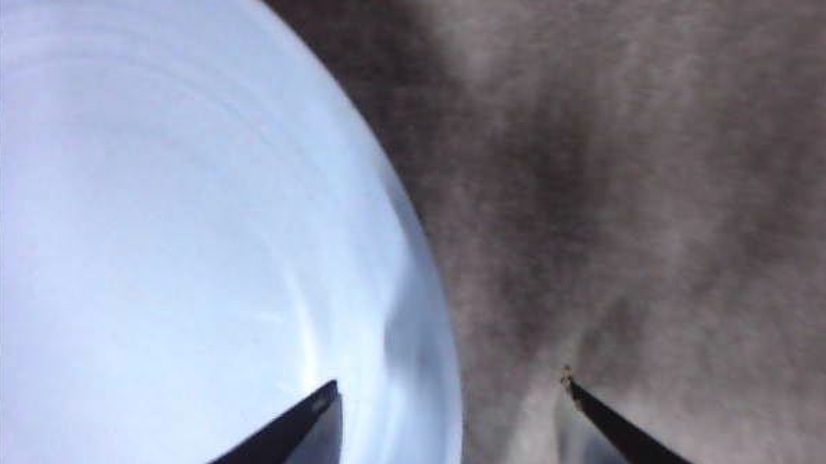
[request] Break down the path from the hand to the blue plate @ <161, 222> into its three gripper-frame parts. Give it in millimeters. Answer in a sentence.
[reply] In the end effector's own frame, reaching the blue plate @ <161, 222> takes a move of 70 mm left, 30 mm up and 41 mm forward.
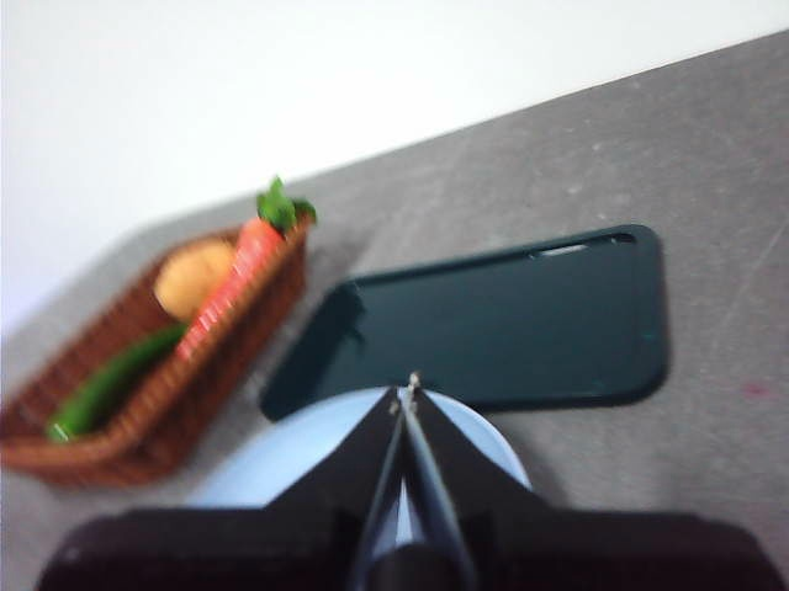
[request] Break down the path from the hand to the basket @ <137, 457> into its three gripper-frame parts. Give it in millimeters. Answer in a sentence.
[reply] In the end effector's own frame, reaching the basket @ <137, 457> takes a move of 160 mm left, 141 mm down and 173 mm forward.
